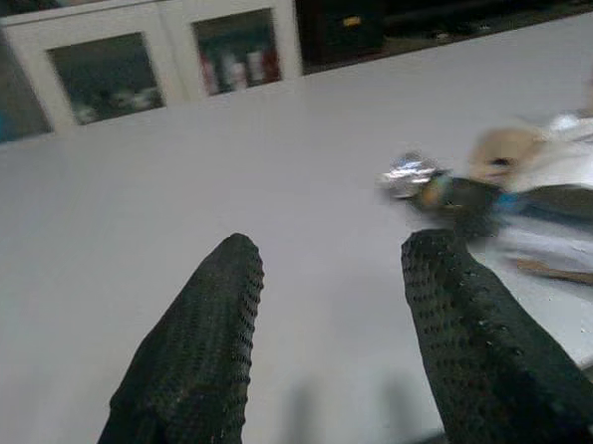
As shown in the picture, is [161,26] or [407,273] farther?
[161,26]

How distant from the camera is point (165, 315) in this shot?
0.240 feet

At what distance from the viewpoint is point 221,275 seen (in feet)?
0.259

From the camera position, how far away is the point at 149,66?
39.66 inches

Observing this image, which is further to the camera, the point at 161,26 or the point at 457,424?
the point at 161,26

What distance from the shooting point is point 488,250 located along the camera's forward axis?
0.283 meters

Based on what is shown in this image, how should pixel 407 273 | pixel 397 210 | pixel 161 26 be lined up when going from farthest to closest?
pixel 161 26 → pixel 397 210 → pixel 407 273

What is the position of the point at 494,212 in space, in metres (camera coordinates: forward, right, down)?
(0.286, 0.140, -0.007)

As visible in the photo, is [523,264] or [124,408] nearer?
[124,408]

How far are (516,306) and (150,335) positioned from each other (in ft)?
0.205

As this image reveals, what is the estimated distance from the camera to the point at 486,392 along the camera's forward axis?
0.063 metres

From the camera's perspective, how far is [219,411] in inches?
2.49

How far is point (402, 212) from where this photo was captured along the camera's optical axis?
0.343 meters

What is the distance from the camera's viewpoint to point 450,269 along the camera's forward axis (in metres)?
0.077

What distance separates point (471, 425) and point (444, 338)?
0.015m

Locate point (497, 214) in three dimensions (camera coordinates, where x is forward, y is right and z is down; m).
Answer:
(0.289, 0.144, -0.005)

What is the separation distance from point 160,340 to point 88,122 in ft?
3.778

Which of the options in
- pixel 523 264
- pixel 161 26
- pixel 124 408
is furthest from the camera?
pixel 161 26

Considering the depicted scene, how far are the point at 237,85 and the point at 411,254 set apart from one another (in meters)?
1.150

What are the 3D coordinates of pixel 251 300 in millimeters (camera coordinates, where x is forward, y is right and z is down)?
(87, -10, 17)

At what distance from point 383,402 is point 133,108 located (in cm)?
108.5

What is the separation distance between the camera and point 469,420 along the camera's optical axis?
0.227 feet

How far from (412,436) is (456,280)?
0.149 m
